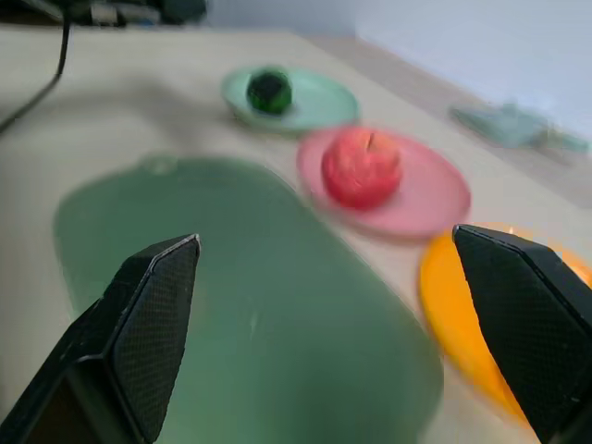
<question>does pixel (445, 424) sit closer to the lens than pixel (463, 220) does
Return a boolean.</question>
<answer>true</answer>
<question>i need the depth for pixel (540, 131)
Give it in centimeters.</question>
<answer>about 57.9cm</answer>
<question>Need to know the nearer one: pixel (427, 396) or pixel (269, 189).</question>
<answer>pixel (427, 396)</answer>
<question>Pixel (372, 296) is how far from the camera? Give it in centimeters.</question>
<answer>about 29.0cm</answer>
